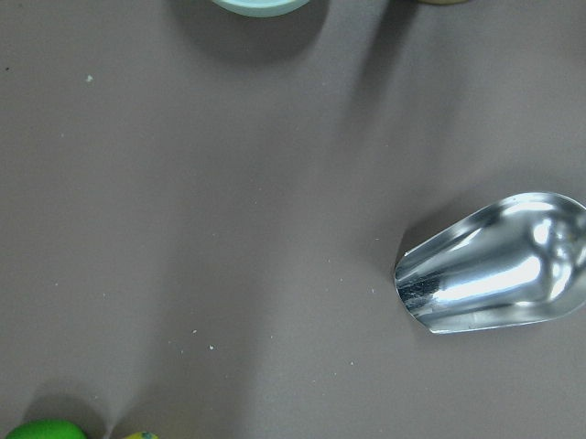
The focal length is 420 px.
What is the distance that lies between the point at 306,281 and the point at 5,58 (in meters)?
0.316

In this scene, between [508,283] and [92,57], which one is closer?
[508,283]

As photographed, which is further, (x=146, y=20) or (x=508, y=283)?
(x=146, y=20)

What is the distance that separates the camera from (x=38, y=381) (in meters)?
0.359

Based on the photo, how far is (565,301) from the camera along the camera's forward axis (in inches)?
12.72

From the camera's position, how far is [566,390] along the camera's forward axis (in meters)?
0.350

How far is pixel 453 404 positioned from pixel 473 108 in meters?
0.247

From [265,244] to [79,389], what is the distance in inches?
7.93

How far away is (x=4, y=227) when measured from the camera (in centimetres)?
35.8

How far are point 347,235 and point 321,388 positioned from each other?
5.12 inches

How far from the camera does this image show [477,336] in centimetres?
35.1

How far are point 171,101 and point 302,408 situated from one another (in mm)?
279

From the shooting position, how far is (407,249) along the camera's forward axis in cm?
35.1

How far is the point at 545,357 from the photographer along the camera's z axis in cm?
35.0

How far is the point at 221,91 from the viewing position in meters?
0.352

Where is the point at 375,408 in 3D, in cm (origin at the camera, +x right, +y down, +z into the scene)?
(6.8, 15.9, 35.4)

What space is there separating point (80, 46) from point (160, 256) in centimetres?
18.9

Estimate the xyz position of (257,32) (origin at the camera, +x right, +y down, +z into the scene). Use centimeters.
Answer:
(-3.0, -15.4, 35.0)

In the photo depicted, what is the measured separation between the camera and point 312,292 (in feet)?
1.159

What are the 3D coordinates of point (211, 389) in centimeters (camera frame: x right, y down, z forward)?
(-7.0, 14.4, 35.7)

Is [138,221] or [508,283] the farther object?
[138,221]
